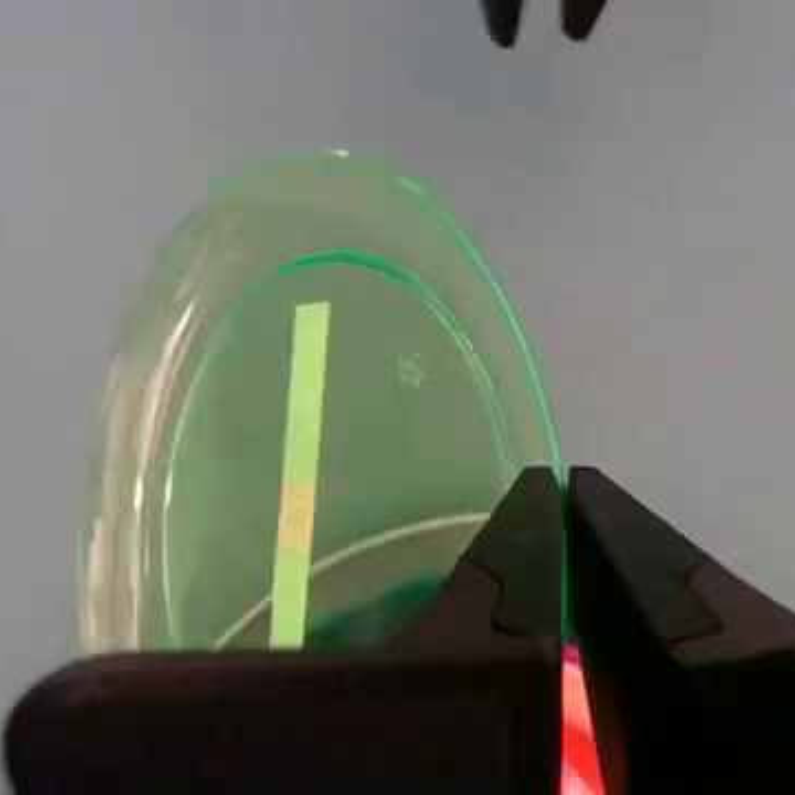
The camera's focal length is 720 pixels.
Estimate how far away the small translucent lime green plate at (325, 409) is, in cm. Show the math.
Actual size: about 15.7 cm
Opposite edges: (107, 403), (544, 394)
Size in the image = sqrt((544 - 107)^2 + (403 - 394)^2) = 437 px
Distance = focal length * actual size / size in the image = 720 * 15.7 / 437 = 25.9 cm
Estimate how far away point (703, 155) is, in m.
0.27
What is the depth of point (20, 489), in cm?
25.3
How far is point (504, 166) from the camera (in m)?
0.26
